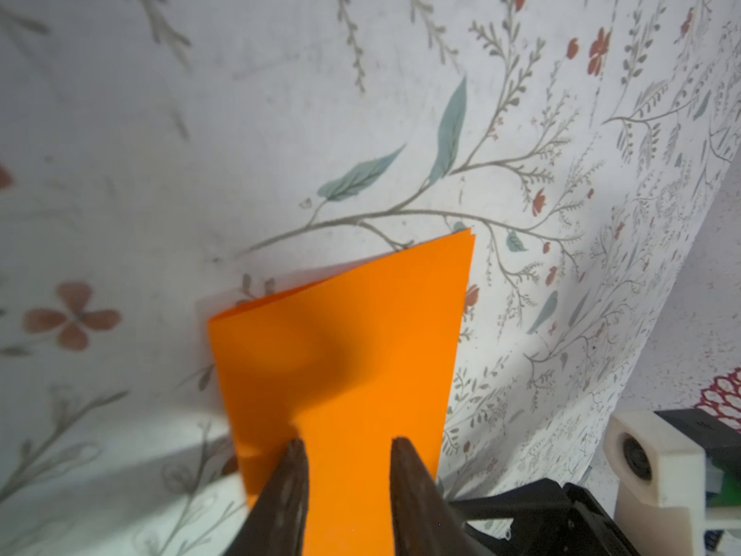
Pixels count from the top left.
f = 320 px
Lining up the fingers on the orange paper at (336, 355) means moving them 0.4cm left and 2.0cm up.
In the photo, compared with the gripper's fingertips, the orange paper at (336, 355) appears higher.
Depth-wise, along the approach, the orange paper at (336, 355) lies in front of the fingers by 1.9cm.
